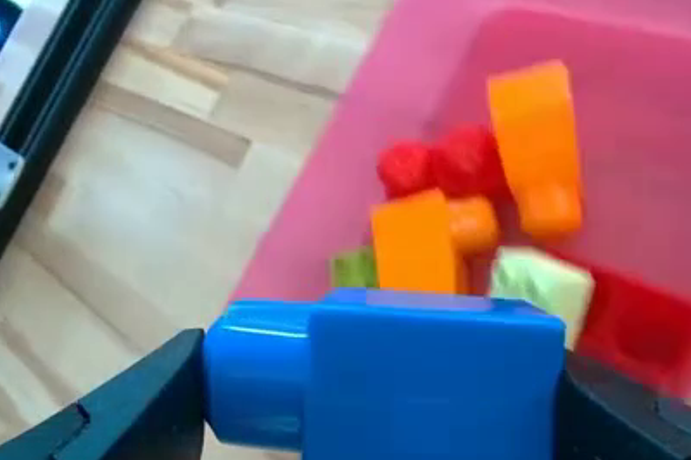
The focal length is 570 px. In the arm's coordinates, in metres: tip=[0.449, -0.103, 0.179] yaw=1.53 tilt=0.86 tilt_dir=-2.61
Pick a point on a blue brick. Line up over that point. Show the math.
Blue brick: pixel (398, 395)
Spot straight below the gripper: (363, 361)
Gap right in the picture: about 0.014 m
Gap up in the picture: about -0.008 m
Picture right, in the arm's axes = (cos(yaw), sin(yaw)) = (cos(1.53), sin(1.53)) = (0.041, 0.999)
Picture up, in the arm's axes = (-sin(yaw), cos(yaw)) = (-0.999, 0.041)
Move = gap right * picture right + gap up * picture up = 0.014 * (0.041, 0.999) + (-0.008) * (-0.999, 0.041) = (0.009, 0.014) m
New position = tip + move = (0.449, -0.103) + (0.009, 0.014) = (0.458, -0.089) m
Length of the move = sqrt(0.009^2 + 0.014^2) = 0.017 m
Lined up before the move (within 0.02 m)? 0.017 < 0.02, so yes
